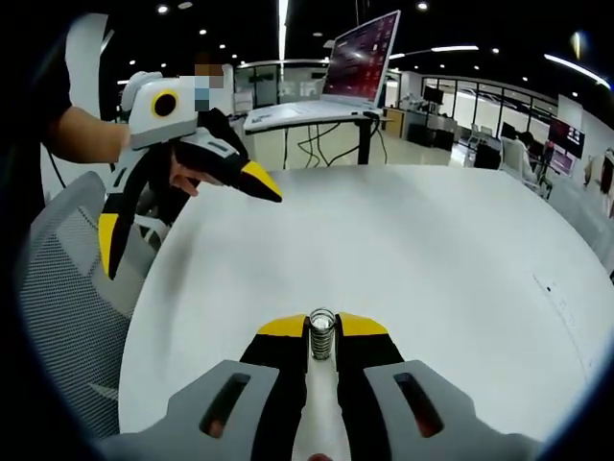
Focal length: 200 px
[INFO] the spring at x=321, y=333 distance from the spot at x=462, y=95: 667 centimeters
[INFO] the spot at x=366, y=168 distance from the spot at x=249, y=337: 46 centimeters
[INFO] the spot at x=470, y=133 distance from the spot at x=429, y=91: 188 centimeters
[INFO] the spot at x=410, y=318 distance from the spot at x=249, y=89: 614 centimeters
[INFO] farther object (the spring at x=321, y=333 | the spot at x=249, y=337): The spot at x=249, y=337
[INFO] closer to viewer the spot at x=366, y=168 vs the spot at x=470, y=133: The spot at x=366, y=168
